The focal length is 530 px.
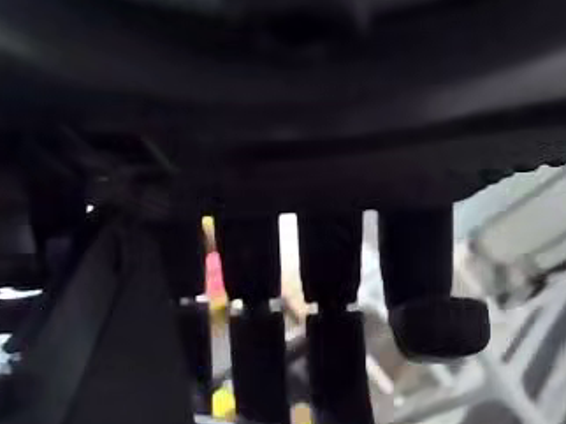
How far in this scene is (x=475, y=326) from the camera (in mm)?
118

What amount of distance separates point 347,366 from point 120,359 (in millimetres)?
69

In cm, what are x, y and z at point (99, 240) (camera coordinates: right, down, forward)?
(-2.4, 0.4, 6.8)

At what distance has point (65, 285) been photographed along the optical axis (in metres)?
0.06

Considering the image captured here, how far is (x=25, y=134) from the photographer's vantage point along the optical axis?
0.06m

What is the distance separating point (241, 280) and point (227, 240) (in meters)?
0.01

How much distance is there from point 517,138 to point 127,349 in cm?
5.5

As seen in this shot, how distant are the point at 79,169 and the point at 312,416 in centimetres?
8.3

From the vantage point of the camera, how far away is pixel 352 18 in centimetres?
5.3

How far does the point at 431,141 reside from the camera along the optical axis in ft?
0.22

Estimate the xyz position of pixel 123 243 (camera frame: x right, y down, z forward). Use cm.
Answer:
(-2.2, 0.4, 7.3)

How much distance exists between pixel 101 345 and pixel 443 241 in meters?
0.08

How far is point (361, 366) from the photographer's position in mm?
124

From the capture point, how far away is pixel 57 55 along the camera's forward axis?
53 millimetres

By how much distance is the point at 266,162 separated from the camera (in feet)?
0.23

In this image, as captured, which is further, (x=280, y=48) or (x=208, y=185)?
(x=208, y=185)

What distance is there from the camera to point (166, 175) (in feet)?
0.23

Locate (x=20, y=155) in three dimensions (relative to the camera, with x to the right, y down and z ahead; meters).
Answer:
(-0.031, -0.007, 0.062)

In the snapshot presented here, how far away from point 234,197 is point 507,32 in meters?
0.04
